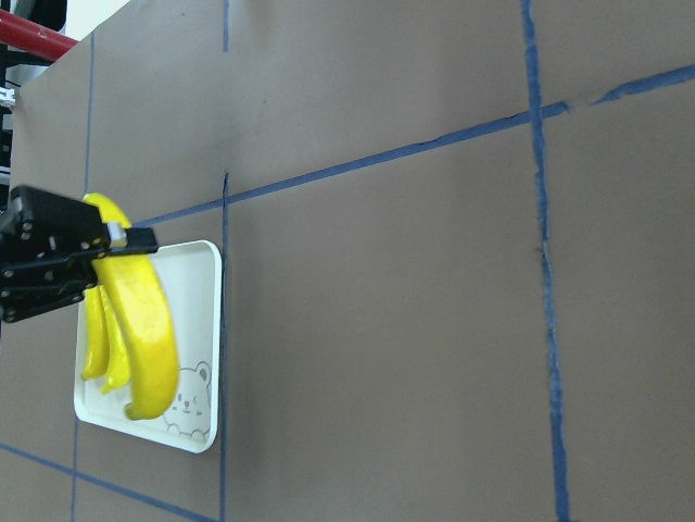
From this vantage point, how far off is pixel 89,439?
a: 83 cm b: 39 cm
a
Estimate the real-world distance between pixel 217,408 and pixel 675,388.
a: 22 cm b: 107 cm c: 49 cm d: 10 cm
c
Pixel 217,408 is how far from the camera?
a: 43 cm b: 62 cm
b
Distance of pixel 412,372 from the lens?
a: 22 cm b: 10 cm c: 46 cm
c
Check whether the distance from the camera to pixel 216,272 exceeds 90 cm.
a: Yes b: No
b
How far is pixel 215,322 from where the picture was taken?
a: 13 cm b: 29 cm c: 6 cm d: 64 cm
d
What's the z-distance of pixel 250,315 from the camera?
a: 60 cm b: 107 cm
a
So how far away from us is pixel 675,388 in this picture?
a: 17 cm b: 33 cm
b
